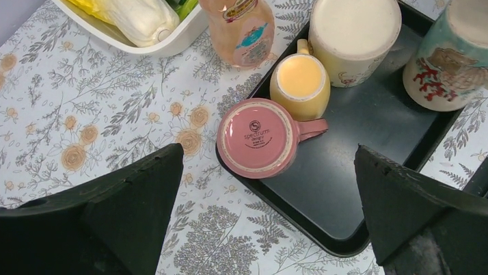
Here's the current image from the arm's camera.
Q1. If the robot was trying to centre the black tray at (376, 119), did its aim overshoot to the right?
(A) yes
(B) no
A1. (B)

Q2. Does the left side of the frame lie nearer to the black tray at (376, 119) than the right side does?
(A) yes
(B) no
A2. (B)

